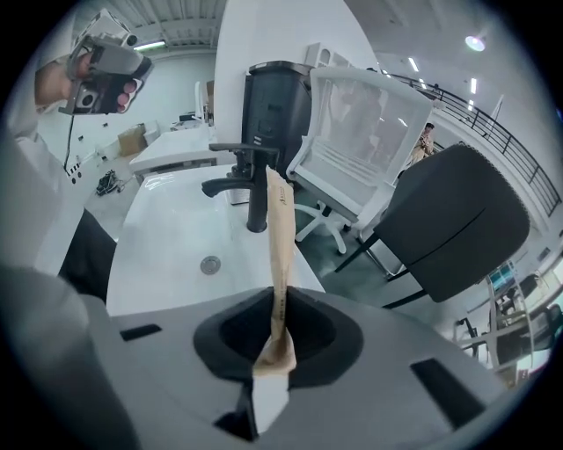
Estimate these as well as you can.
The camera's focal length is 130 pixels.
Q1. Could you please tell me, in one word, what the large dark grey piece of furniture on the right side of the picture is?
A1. Chair

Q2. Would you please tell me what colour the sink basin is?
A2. White

Q3. Depth reading at the black tap located at 255,189? Use millimeters.
A3. approx. 219 millimetres

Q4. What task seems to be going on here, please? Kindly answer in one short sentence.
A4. A gripper seems to be holding a long, thin paper packet over a sink.

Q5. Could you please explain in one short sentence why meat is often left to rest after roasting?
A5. Resting lets the juices settle back into the meat, so it stays moist when sliced.

